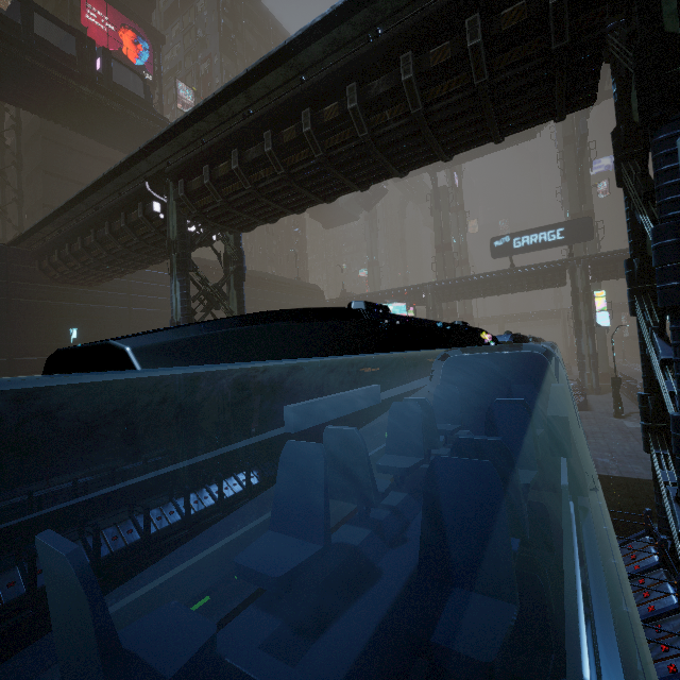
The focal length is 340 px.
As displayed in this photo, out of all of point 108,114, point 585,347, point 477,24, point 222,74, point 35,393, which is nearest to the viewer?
point 477,24

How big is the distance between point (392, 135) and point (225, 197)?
229 inches

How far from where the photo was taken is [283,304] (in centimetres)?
3616

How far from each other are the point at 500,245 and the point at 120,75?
42194 millimetres

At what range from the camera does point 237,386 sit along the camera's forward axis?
45.3 ft

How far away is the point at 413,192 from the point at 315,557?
3309 inches

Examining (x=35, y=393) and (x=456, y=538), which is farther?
(x=35, y=393)

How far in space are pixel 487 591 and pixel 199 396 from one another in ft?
92.0

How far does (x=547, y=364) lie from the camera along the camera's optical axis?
20.6ft

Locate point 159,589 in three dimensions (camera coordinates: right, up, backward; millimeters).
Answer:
(-1126, -1557, -2125)

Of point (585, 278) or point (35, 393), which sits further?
point (585, 278)

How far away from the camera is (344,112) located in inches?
319

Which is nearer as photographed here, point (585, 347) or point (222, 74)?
point (585, 347)

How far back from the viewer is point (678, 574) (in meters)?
5.24

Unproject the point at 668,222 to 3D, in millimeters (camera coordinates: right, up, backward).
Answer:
(5104, 1822, -5277)

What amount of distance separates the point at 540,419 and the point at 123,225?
50.7 ft

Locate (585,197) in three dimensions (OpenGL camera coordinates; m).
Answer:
(27.29, 15.85, -37.72)

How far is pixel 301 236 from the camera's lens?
55938mm

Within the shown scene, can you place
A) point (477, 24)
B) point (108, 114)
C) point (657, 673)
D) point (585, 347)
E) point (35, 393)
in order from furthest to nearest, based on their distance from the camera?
1. point (585, 347)
2. point (108, 114)
3. point (35, 393)
4. point (477, 24)
5. point (657, 673)

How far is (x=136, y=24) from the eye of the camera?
34.4m

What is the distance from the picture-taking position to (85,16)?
3056 cm

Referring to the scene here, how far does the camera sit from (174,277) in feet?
40.9

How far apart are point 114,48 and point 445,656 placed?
157 feet
